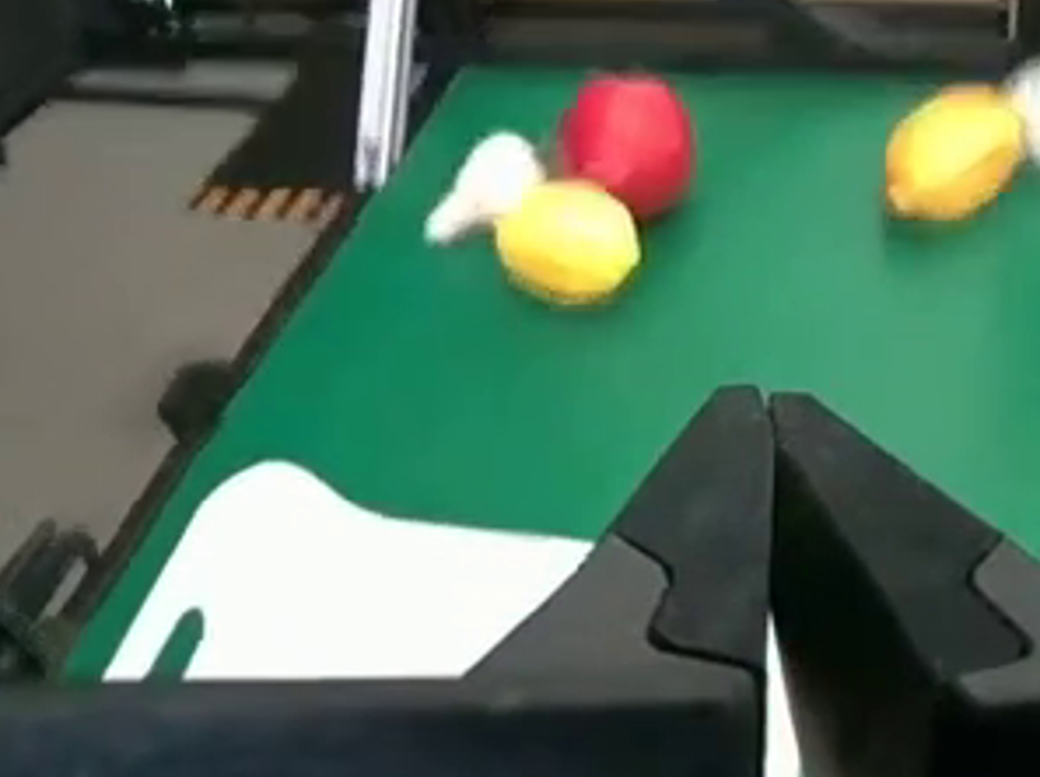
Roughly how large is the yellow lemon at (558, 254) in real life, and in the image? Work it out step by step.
Physical size ≈ 5.7 cm
Opposite edges: (525, 288), (614, 199)
Size in the image = √((614 - 525)² + (288 - 199)²) = 126 px
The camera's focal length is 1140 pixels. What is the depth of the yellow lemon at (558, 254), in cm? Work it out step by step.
Distance = focal length × physical size / size in the image = 1140 × 5.7 / 126 = 51.6 cm
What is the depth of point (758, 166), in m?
0.594
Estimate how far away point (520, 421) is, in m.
0.479
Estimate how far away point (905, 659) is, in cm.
6.5
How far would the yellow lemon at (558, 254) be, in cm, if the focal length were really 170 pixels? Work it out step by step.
Distance = focal length × physical size / size in the image = 170 × 5.7 / 126 = 7.7 cm
